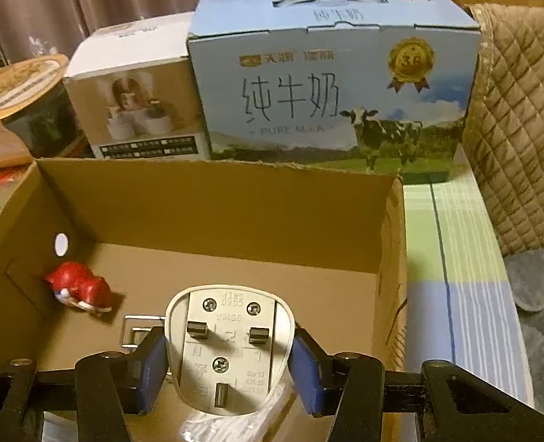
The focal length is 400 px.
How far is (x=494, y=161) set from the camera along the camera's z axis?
51.7 centimetres

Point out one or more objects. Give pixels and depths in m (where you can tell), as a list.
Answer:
- clear plastic packet (230, 430)
- red figurine (79, 288): 0.355 m
- white three-pin plug (226, 347): 0.131 m

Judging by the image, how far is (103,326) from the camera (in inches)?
14.69

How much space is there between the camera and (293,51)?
0.341 meters

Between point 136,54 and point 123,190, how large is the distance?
13.4 centimetres

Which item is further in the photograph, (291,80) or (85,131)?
(85,131)

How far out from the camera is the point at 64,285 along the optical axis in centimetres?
35.6

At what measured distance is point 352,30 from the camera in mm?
327

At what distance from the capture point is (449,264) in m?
0.396

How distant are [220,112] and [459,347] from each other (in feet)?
1.037

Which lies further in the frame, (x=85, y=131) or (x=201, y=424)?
(x=85, y=131)

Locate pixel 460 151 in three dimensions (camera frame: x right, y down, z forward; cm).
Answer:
(25.5, -9.4, 50.7)

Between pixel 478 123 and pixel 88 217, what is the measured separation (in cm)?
49.7

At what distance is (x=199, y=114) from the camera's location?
1.297ft

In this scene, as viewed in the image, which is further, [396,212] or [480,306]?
[480,306]

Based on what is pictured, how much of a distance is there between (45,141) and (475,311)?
0.481m

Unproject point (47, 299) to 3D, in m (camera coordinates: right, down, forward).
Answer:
(-0.231, 0.080, 0.374)

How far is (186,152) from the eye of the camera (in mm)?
430
